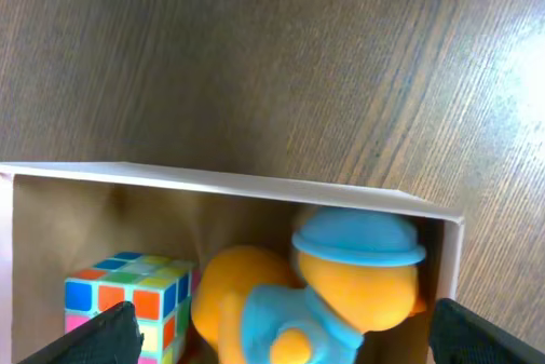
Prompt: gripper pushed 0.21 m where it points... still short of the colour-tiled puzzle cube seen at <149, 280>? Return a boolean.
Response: false

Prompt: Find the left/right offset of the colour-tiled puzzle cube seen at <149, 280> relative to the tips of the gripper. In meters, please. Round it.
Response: left: 0.08 m

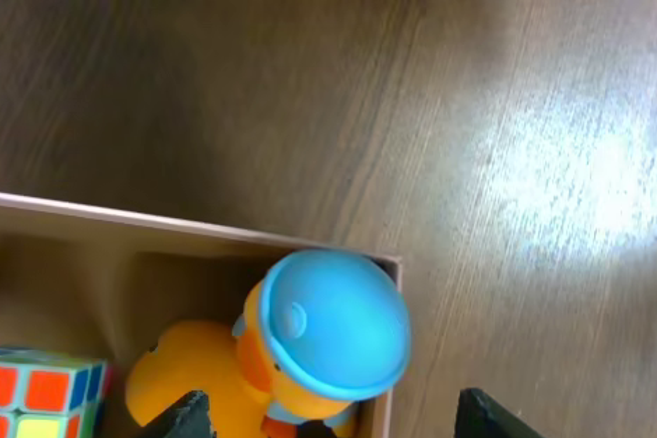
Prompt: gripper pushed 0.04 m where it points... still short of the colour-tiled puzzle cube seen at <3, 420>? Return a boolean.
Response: true

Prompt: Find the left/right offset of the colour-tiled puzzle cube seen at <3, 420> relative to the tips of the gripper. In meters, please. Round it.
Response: left: 0.13 m

